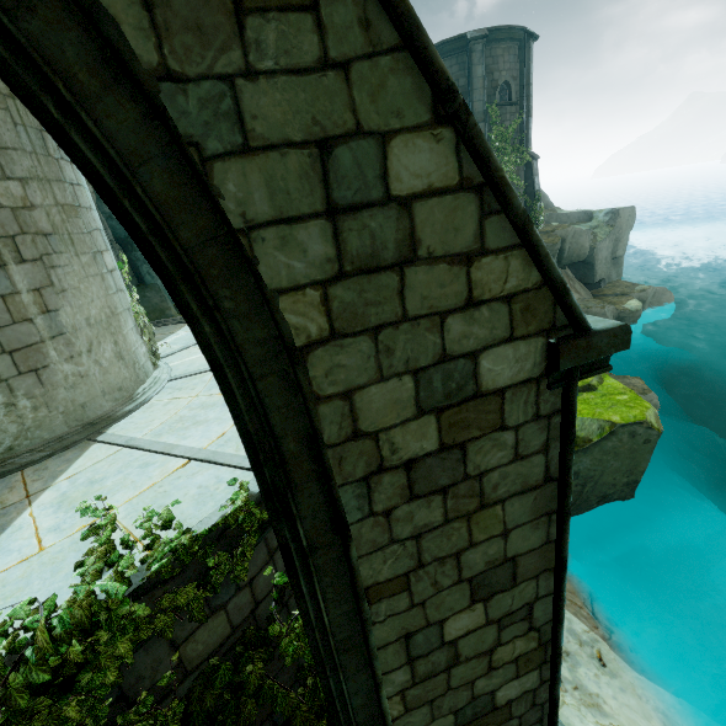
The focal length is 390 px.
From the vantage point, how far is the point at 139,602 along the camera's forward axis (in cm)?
317

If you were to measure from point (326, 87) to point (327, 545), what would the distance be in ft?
8.15

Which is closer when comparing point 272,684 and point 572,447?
point 572,447

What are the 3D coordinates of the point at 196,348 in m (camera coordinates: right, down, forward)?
(-4.58, -0.37, 10.68)

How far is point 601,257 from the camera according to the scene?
24836 mm

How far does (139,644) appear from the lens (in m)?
3.24

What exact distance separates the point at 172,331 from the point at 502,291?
1318cm

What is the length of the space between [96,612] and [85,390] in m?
4.85

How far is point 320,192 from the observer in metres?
1.82

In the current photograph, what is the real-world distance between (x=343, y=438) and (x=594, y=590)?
28.8 ft

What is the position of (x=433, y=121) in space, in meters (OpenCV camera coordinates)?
(0.33, -1.13, 1.90)

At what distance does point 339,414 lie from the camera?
218 centimetres

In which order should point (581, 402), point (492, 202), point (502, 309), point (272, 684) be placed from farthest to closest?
point (581, 402) > point (272, 684) > point (502, 309) > point (492, 202)

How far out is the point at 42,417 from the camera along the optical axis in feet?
19.9

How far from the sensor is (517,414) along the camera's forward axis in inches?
103

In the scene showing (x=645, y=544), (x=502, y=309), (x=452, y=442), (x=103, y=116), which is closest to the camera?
(x=103, y=116)

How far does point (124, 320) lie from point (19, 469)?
321 cm

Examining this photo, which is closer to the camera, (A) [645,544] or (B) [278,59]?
(B) [278,59]

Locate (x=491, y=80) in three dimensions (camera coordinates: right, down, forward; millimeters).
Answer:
(6554, -14407, 20752)

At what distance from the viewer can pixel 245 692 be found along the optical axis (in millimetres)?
3800

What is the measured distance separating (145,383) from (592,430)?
944 cm

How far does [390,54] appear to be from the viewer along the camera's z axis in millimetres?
1758
